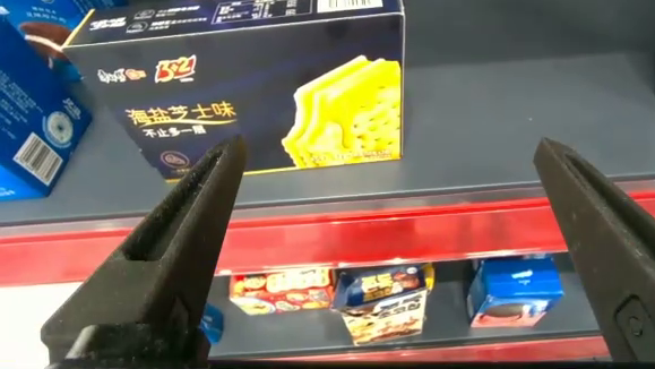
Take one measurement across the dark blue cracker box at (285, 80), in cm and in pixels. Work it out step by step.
Actual span ≈ 15.5 cm
Endpoints: (100, 98), (401, 69)
Span in the image = sqrt((401 - 100)^2 + (98 - 69)^2) = 302 px
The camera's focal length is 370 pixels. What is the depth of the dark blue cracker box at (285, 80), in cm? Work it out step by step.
Depth = focal length * actual span / span in the image = 370 * 15.5 / 302 = 19.0 cm
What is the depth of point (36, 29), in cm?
27.7
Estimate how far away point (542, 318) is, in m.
0.546
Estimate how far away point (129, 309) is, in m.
0.067
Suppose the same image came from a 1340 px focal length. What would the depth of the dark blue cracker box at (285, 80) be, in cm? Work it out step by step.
Depth = focal length * actual span / span in the image = 1340 * 15.5 / 302 = 68.8 cm
